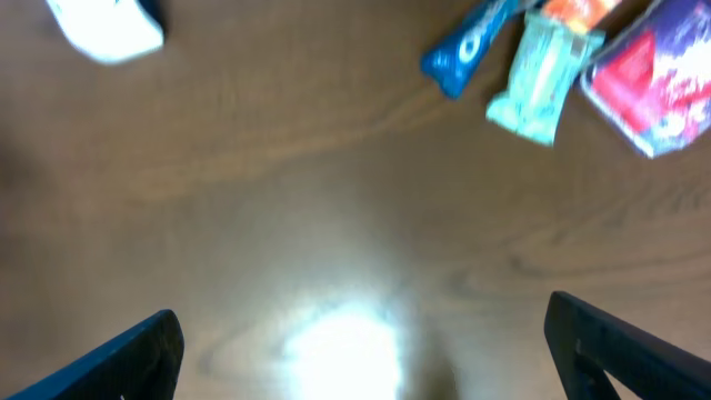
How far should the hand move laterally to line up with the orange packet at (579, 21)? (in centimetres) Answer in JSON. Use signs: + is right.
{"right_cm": 24.3}
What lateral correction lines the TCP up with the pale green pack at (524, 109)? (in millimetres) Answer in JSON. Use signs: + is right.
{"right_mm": 186}
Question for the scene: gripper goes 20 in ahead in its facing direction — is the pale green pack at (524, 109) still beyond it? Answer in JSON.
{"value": false}
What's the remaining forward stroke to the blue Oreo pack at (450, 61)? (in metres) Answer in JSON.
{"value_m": 0.348}
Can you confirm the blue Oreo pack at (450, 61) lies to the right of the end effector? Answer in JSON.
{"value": true}
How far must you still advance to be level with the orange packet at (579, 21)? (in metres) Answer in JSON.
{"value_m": 0.361}
